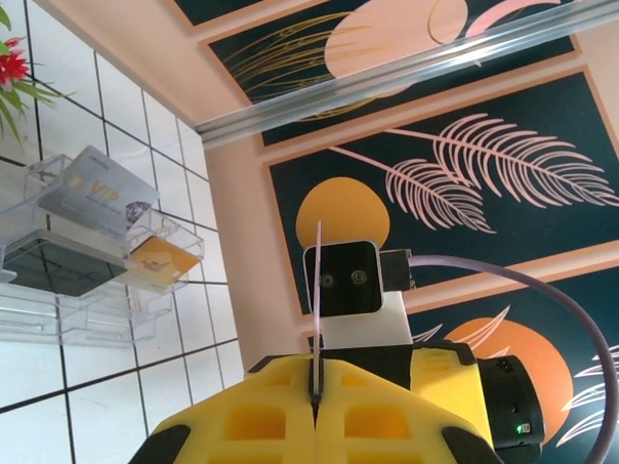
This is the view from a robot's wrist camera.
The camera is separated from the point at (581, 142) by 71.5 centimeters.
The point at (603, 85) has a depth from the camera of 72.3 centimeters.
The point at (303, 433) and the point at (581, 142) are 83.6 centimeters apart.
